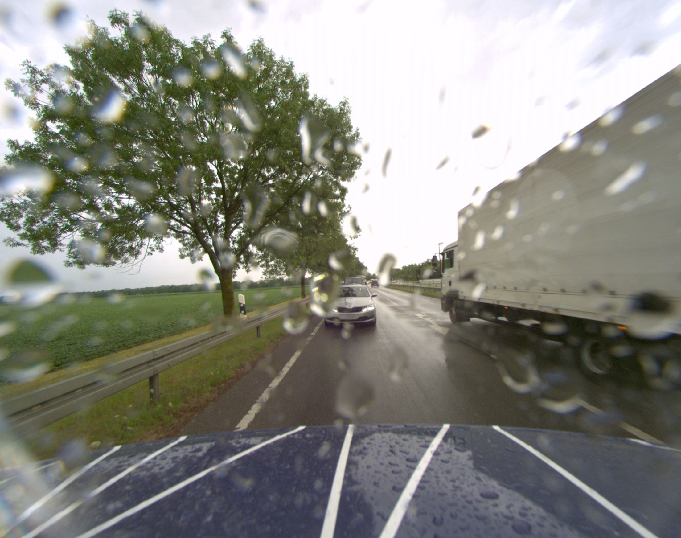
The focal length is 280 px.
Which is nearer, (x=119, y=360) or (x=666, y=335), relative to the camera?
(x=666, y=335)

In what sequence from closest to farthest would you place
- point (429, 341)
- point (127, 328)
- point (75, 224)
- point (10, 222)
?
point (429, 341) < point (10, 222) < point (75, 224) < point (127, 328)

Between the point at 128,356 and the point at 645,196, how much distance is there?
1540cm

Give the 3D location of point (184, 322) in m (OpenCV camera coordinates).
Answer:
(-11.84, 4.13, 21.86)

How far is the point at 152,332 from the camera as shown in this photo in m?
18.1

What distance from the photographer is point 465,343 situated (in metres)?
6.67

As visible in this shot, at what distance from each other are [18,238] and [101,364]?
504 centimetres

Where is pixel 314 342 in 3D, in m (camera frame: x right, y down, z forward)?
(-0.69, 2.05, 7.74)

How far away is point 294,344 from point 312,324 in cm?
349

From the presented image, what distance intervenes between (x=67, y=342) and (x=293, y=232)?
13.8 m

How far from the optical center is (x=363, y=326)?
9325 millimetres

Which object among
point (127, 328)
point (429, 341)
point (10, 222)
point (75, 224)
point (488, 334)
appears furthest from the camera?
point (127, 328)

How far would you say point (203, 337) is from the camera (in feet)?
46.3

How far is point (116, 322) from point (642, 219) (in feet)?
106

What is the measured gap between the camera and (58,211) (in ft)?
27.4

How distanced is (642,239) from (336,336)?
6960 millimetres

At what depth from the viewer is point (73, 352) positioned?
522 inches

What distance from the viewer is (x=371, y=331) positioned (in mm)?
8989

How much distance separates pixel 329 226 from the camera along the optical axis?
47.3 feet

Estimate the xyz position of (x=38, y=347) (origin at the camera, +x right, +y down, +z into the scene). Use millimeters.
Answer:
(-15986, 4227, 15468)

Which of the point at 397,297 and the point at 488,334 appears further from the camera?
the point at 397,297

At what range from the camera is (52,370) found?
36.9 feet

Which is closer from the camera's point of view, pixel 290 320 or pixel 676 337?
pixel 676 337
